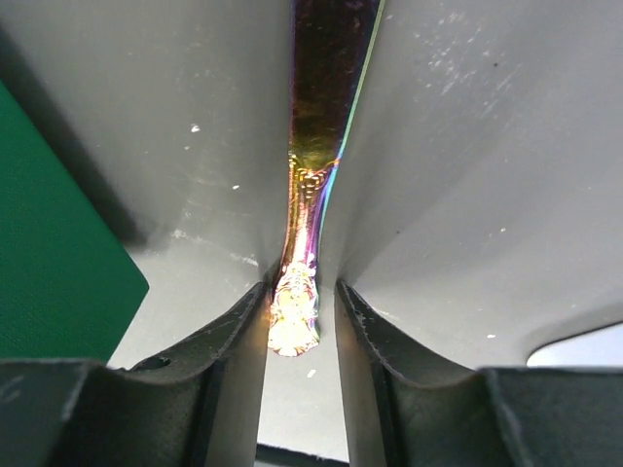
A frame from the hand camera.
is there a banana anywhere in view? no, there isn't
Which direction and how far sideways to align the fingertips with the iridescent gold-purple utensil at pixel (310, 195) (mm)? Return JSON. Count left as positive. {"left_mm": -3}
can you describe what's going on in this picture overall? a dark two-fingered gripper is positioned over a grey, speckled surface, with the end of a shiny gold and purple utensil handle between its fingertips. a flat-looking green object sits on the left, and part of a white object shows at the lower right.
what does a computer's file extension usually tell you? it usually tells you what type of file it is, like .txt for plain text.
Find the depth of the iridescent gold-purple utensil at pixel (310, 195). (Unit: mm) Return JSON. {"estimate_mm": 112}
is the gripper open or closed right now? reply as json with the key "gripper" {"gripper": "open"}
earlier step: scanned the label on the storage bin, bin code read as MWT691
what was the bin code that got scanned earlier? MWT691
